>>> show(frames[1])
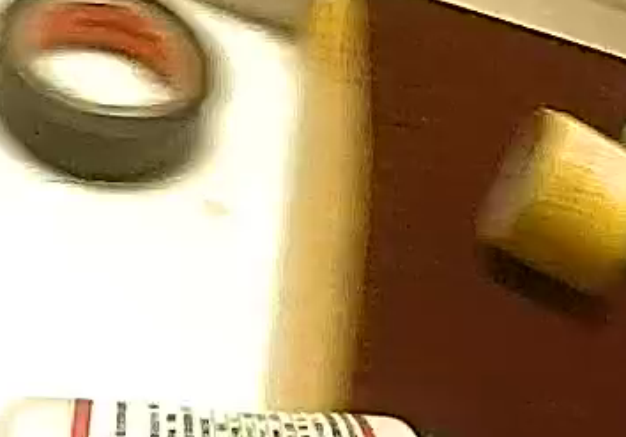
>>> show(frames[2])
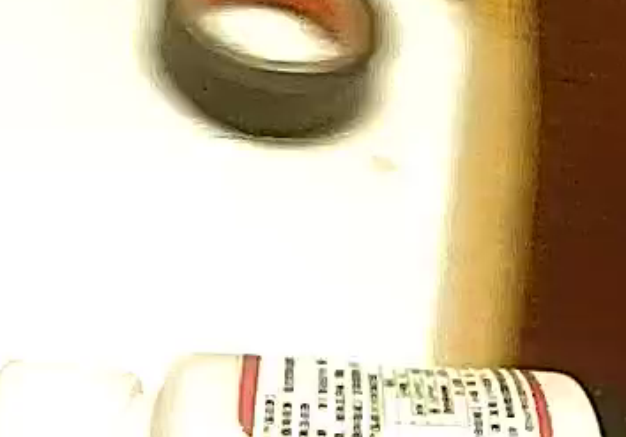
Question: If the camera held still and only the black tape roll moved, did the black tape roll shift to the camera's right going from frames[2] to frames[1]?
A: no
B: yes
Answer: A: no

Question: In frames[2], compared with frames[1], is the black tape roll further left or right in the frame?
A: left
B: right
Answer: B: right

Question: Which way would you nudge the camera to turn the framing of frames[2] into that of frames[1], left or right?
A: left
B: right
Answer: B: right

